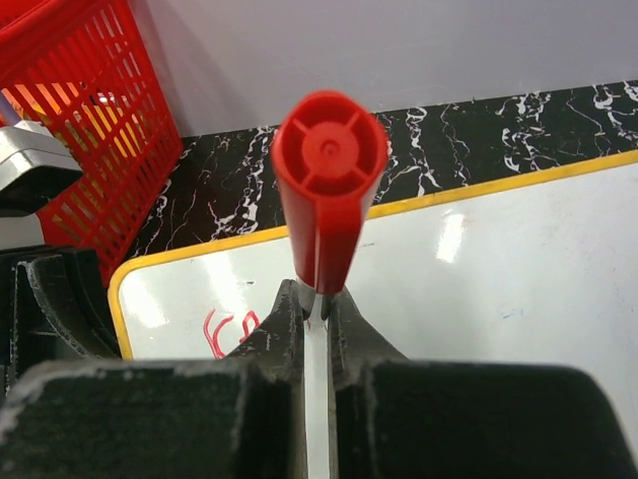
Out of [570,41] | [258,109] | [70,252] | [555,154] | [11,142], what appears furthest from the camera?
[258,109]

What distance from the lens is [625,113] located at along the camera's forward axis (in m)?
0.443

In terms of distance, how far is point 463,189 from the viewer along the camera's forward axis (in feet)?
0.602

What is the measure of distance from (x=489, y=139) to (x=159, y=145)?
0.416 m

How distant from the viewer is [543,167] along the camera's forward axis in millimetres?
415

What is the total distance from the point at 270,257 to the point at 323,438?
9.6cm

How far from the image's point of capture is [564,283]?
0.179m

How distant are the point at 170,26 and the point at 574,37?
0.482 m

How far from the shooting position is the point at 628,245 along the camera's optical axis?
0.174m

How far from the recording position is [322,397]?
19.7 cm

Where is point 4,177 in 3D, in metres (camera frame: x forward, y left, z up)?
(0.179, 0.142, 0.028)

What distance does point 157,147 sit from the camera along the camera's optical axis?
0.522 meters

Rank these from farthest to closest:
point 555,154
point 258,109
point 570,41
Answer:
point 258,109 > point 570,41 > point 555,154

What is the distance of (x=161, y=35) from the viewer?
1.650 ft

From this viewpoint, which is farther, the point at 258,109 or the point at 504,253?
the point at 258,109

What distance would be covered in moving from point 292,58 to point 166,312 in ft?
1.337

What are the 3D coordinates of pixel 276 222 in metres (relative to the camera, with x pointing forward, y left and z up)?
(0.450, 0.048, 0.019)

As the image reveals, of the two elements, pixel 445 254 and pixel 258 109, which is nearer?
pixel 445 254

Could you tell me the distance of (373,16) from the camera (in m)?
0.460

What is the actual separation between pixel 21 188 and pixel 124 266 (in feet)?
0.193

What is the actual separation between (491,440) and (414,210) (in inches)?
6.37

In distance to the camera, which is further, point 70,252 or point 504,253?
point 70,252

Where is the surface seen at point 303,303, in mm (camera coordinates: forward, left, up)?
(117, 4, -19)
